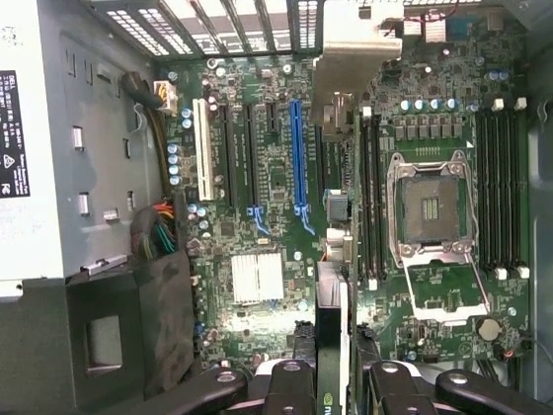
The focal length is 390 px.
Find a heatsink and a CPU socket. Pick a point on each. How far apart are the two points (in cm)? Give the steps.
Heatsink: at (257, 277), depth ≈ 34.9 cm
CPU socket: at (434, 212), depth ≈ 34.9 cm
Offset in the image plane ≈ 16.9 cm
Depth offset = 34.9 - 34.9 = 0.0 cm
Straight-line distance = √(offset in the image plane² + depth offset²) = √(16.9² + 0.0²) = 16.9 cm
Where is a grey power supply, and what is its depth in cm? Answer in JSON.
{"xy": [59, 143], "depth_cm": 20.8}
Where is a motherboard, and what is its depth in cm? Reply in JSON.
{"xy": [228, 222], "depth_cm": 34.7}
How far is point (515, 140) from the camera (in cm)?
34.5
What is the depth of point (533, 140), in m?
0.34
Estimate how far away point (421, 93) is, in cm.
34.3
